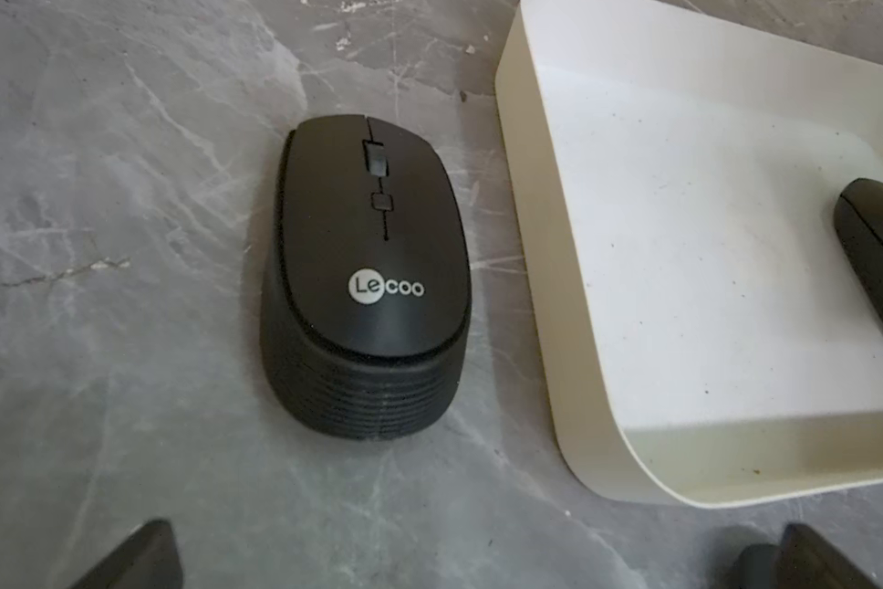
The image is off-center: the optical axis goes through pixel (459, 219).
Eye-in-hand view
**Vector, fingertips to the black mouse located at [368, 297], camera axes x right, y down, z forward, millimetres.**
[-26, -30, 64]

